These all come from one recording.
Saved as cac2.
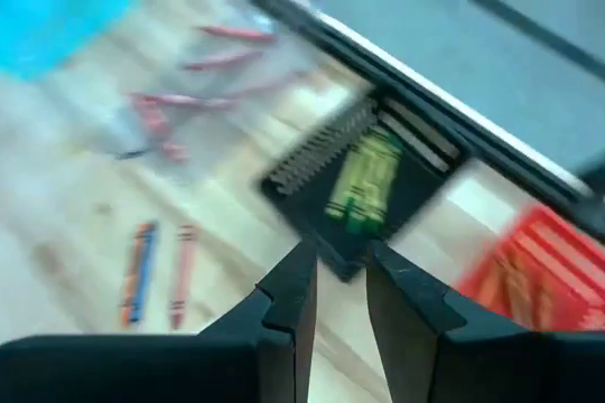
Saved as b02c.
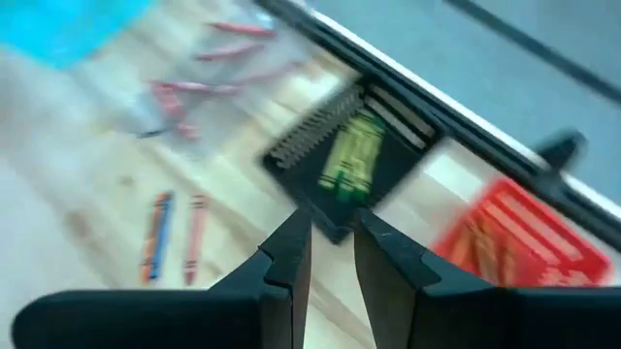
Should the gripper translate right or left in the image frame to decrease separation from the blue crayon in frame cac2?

left

